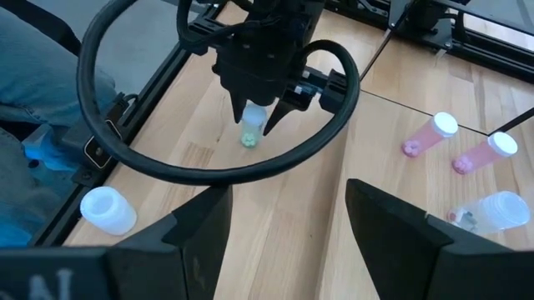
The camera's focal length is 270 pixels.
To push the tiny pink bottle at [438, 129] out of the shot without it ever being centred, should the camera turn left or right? left
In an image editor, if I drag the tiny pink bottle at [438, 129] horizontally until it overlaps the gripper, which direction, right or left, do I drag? left
